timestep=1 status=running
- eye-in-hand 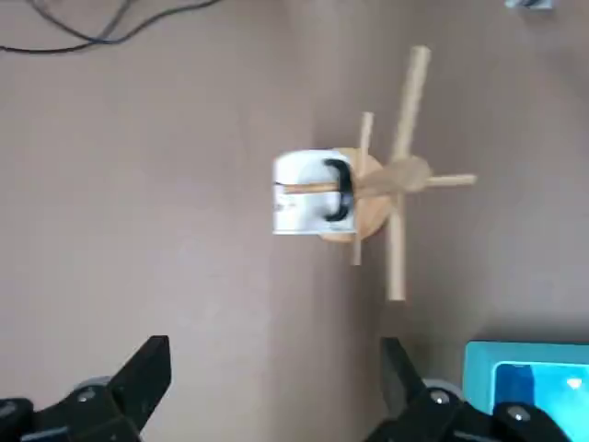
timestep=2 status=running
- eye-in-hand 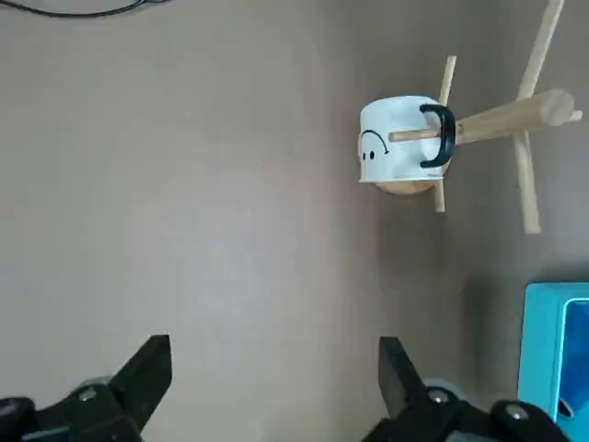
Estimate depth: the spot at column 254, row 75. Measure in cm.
55.5
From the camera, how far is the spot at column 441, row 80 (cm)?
55.7
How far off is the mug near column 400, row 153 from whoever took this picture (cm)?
34.4
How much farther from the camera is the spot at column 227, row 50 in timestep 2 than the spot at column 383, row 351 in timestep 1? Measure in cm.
41.9
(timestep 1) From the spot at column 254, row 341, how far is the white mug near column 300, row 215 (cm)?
32.0
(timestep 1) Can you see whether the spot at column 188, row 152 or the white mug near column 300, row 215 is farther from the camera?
spot at column 188, row 152
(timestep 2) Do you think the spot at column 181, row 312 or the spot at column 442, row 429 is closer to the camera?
spot at column 442, row 429
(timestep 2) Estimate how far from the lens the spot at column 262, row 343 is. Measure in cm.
62.0
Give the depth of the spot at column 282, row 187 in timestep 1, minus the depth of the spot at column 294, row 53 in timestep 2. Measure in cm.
-19.6
